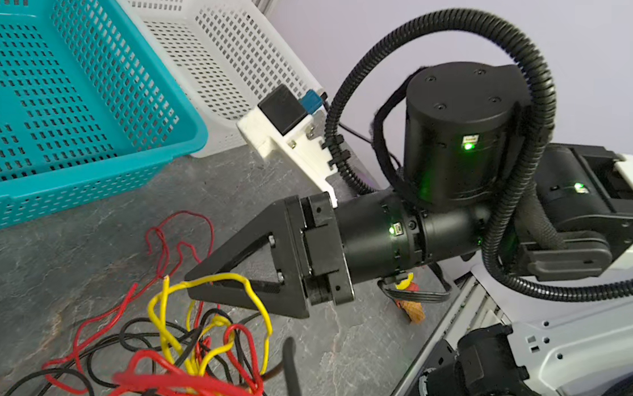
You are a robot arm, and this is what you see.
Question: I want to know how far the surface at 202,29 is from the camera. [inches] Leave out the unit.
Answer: 27.5

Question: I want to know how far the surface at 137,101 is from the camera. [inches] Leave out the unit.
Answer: 17.6

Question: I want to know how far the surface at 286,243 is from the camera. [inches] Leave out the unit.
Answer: 8.6

